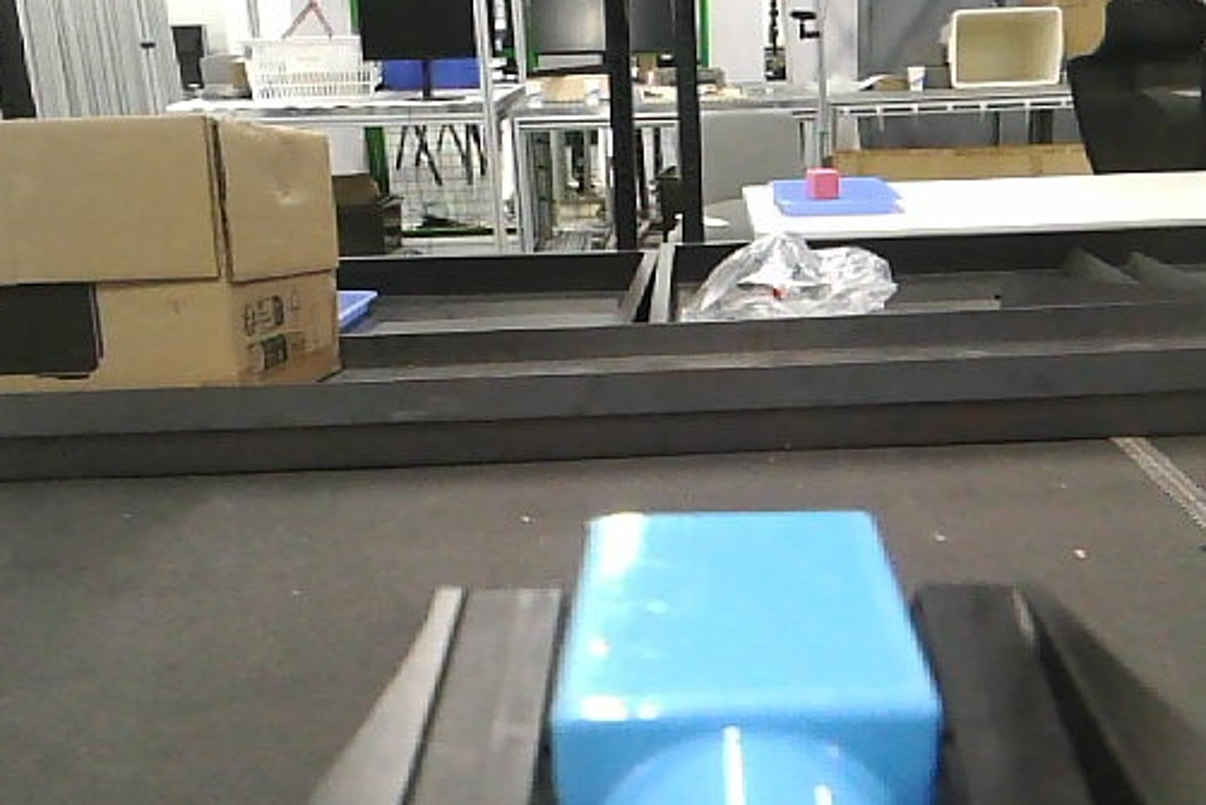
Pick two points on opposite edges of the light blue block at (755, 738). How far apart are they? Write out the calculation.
Real size ≈ 2.8 cm
Opposite edges: (553, 737), (937, 740)
Apparent size = √((937 - 553)² + (740 - 737)²) = 384 px
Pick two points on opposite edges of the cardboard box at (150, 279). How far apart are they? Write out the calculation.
Real size ≈ 21.3 cm
Opposite edges: (146, 119), (154, 386)
Apparent size = √((154 - 146)² + (386 - 119)²) = 267 px
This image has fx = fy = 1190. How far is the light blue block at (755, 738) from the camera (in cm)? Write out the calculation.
Distance from the camera = focal length · real size / apparent size = 1190 · 2.8 / 384 = 8.7 cm
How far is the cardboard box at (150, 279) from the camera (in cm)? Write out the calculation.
Distance from the camera = focal length · real size / apparent size = 1190 · 21.3 / 267 = 94.9 cm
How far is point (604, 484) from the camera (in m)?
0.93
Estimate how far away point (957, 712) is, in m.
0.09
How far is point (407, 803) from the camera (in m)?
0.09
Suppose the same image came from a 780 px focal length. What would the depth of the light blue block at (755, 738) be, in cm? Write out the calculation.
Distance from the camera = focal length · real size / apparent size = 780 · 2.8 / 384 = 5.7 cm
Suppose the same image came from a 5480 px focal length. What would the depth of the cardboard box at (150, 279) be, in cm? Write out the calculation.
Distance from the camera = focal length · real size / apparent size = 5480 · 21.3 / 267 = 437.2 cm
